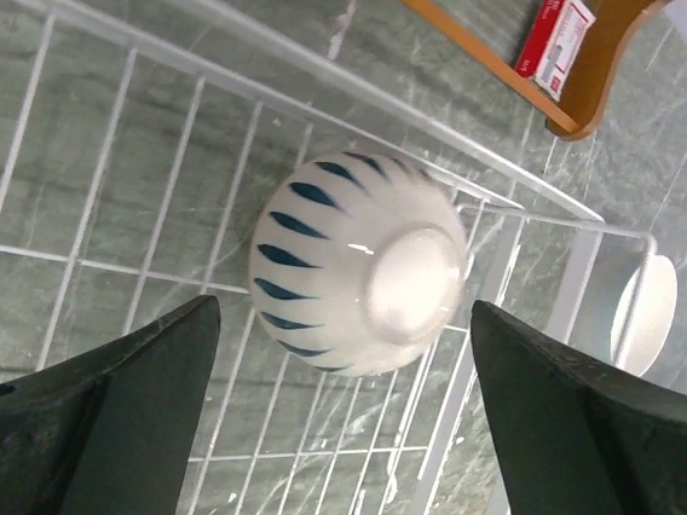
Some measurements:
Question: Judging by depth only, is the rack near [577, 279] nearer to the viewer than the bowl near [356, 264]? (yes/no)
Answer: no

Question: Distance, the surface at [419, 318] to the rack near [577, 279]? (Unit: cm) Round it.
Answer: approx. 11 cm

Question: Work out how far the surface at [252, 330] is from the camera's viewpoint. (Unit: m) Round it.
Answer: approx. 0.28 m

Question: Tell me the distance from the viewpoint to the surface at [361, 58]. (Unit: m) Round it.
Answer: approx. 0.28 m

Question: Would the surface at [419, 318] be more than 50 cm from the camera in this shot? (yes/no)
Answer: no

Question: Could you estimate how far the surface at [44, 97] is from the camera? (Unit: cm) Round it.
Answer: approx. 20 cm

